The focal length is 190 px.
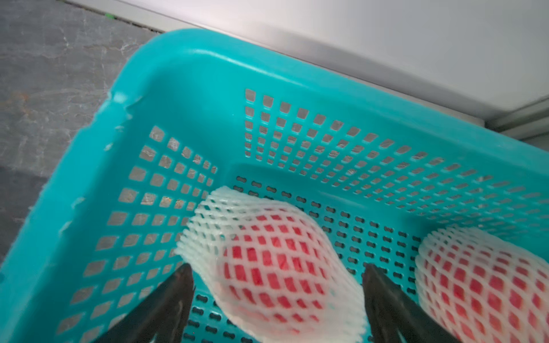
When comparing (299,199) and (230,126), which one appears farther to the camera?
(299,199)

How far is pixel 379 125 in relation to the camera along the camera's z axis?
0.328ft

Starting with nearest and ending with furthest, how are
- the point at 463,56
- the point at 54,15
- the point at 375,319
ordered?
the point at 375,319 < the point at 463,56 < the point at 54,15

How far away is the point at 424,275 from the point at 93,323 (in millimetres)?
216

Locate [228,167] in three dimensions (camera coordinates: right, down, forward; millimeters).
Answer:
(-45, 0, 183)

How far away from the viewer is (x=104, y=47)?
200mm

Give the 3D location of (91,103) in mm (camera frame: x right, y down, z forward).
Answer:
(-180, -57, 187)

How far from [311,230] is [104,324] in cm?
12.2

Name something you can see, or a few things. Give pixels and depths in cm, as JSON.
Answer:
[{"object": "round red apple", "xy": [273, 260], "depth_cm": 10.6}]

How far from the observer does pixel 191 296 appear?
98mm

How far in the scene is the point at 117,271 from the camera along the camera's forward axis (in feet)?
0.33

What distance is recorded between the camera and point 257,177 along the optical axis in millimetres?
185

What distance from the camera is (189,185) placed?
14.7 centimetres

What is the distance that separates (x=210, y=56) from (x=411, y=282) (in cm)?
23.5

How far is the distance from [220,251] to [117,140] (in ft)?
0.24

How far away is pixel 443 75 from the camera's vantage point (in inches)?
7.31

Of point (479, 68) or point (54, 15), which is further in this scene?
point (54, 15)

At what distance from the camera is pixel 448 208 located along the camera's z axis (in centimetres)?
15.1
